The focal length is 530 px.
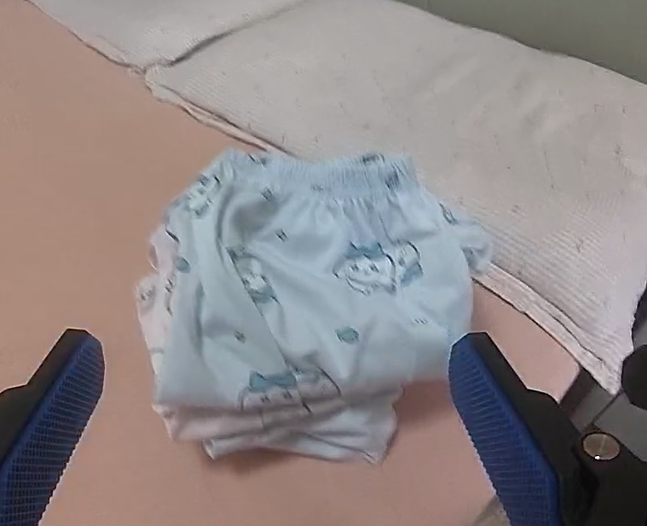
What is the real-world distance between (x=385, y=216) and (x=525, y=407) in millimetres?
216

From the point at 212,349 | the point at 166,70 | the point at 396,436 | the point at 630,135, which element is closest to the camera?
the point at 212,349

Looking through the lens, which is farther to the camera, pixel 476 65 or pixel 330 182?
pixel 476 65

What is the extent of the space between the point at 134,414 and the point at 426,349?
0.629ft

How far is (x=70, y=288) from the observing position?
38.7 centimetres

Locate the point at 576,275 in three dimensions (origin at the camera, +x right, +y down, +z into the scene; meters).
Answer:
(0.214, 0.016, 0.407)

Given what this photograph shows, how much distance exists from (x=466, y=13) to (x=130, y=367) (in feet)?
2.111

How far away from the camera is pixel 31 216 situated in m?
0.437

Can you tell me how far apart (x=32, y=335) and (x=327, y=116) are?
1.240 ft

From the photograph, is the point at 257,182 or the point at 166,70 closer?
the point at 257,182

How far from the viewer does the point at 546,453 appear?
0.241 ft

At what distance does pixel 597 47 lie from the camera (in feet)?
1.918

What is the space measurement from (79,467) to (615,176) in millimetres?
533

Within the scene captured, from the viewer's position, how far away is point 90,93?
61.2 cm

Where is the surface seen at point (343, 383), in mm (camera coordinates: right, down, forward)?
(11, 62, 266)

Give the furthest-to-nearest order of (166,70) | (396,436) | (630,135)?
1. (166,70)
2. (630,135)
3. (396,436)

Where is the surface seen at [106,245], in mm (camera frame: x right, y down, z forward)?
(-186, -12, 427)

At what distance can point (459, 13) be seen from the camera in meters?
0.684

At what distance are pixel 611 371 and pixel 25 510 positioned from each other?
1.441 feet

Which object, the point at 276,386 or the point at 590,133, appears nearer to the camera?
the point at 276,386

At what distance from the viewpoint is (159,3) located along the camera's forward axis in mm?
740

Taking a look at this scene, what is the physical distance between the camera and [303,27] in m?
0.684

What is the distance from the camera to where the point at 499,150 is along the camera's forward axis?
0.506m
